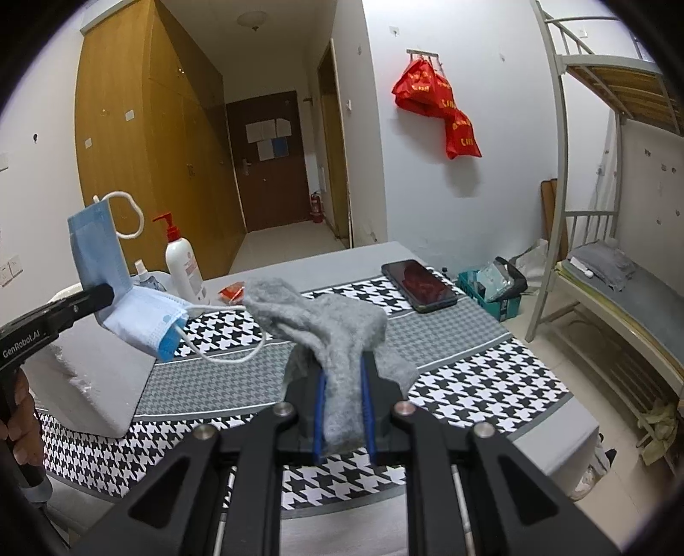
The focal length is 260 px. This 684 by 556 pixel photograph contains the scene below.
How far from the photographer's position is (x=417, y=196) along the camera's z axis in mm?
1365

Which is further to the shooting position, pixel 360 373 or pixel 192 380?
pixel 192 380

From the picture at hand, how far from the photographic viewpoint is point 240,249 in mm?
3149

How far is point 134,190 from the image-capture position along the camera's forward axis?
106.8 cm

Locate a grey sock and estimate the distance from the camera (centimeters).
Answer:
(325, 325), 11.3 centimeters

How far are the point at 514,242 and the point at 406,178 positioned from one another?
1047mm

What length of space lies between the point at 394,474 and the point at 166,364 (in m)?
0.357

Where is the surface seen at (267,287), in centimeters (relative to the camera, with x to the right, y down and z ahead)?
(-3.7, -0.2, 12.6)

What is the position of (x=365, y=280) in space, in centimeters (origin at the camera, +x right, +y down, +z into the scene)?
(4.4, -2.0, 49.5)

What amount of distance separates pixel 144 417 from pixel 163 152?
1664mm

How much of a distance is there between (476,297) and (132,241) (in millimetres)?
2163

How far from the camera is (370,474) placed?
18.8 centimetres

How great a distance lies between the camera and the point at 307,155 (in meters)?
3.461

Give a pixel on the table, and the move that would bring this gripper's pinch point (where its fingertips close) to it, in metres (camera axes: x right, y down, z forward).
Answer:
[491, 342], offset (0.200, 0.032, 0.179)

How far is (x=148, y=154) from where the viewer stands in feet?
3.365

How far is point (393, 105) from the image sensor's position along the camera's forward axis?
1.097 meters

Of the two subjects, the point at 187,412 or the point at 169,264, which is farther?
the point at 169,264

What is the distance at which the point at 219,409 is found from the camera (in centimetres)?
26.2
